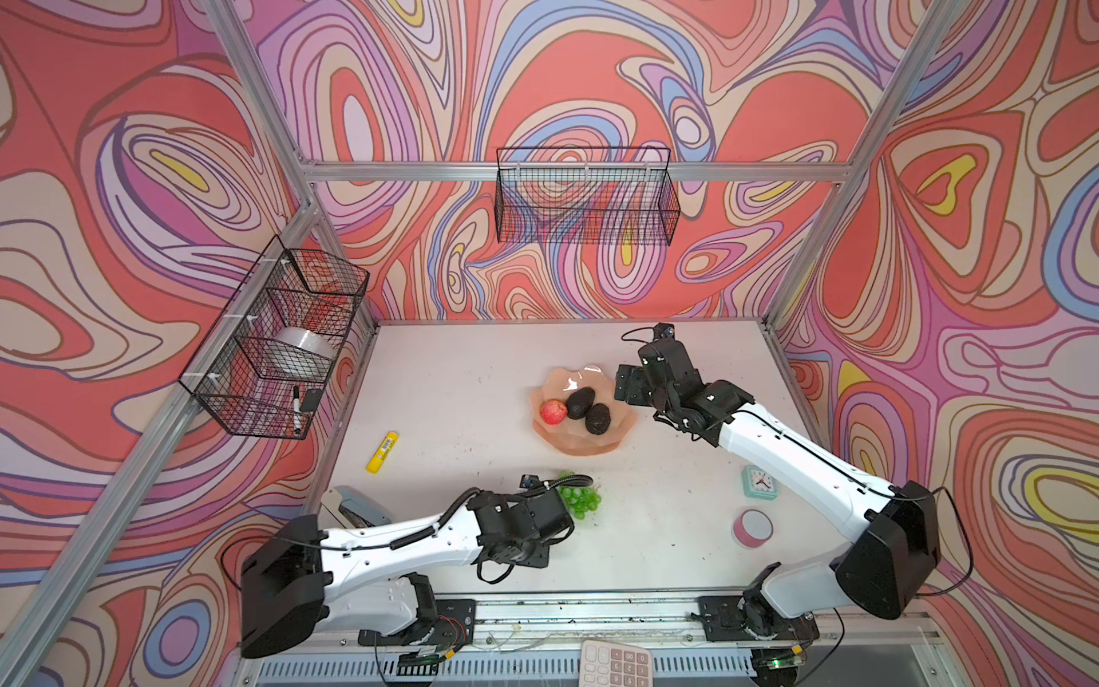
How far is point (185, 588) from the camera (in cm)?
62.8
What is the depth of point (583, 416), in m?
0.990
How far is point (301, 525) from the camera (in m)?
0.441
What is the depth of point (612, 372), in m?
1.139
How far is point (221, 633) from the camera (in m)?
0.697
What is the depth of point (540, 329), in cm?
127.2
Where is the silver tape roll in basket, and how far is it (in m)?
(311, 347), 0.755 m
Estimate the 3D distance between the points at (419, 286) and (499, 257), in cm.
25.3
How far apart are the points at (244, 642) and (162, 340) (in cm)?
44.2
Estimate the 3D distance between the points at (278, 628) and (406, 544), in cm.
13.1
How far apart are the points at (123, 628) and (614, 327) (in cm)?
113.3
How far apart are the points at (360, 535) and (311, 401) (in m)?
0.378
